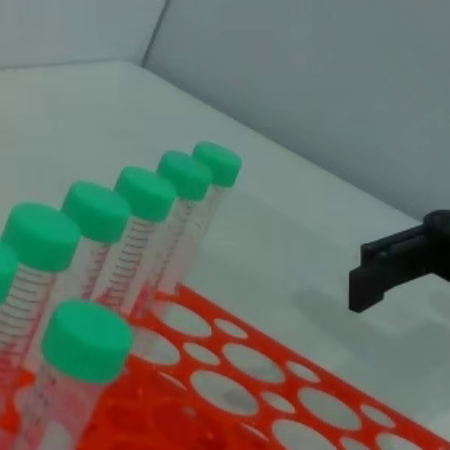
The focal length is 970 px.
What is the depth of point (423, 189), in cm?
90.5
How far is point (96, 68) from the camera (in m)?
0.885
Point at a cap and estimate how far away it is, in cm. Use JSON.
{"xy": [90, 340], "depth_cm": 22.8}
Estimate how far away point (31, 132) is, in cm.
67.6
